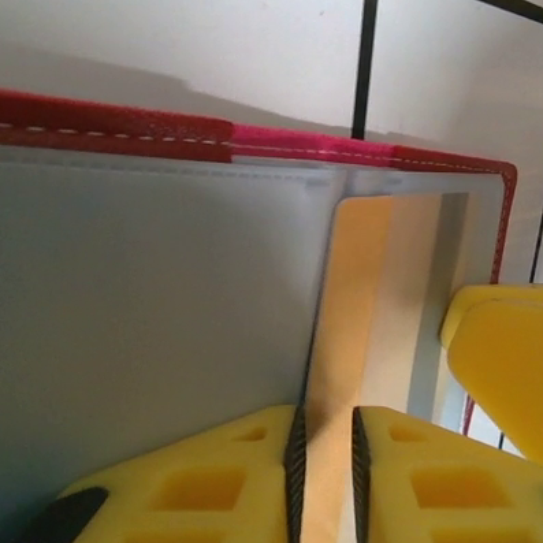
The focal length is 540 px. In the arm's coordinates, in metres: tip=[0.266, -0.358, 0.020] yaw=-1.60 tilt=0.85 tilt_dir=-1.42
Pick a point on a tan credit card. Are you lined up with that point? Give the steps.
Tan credit card: at (364, 298)
Spot straight below the gripper: (299, 413)
Error right in the image ≈ 0.019 m
Error up in the image ≈ 0.017 m
Image right, in the arm's axes = (cos(yaw), sin(yaw)) = (cos(-1.60), sin(-1.60)) = (-0.029, -1.000)
Image up, in the arm's axes = (-sin(yaw), cos(yaw)) = (1.000, -0.029)
Move = error right × image right + error up × image up = 0.019 × (-0.029, -1.000) + 0.017 × (1.000, -0.029) = (0.016, -0.019) m
New position = tip + move = (0.266, -0.358) + (0.016, -0.019) = (0.282, -0.377) m
Distance to move = √(0.016² + (-0.019)²) = 0.025 m
Lined up (within 0.02 m)? 0.025 ≥ 0.02, so no
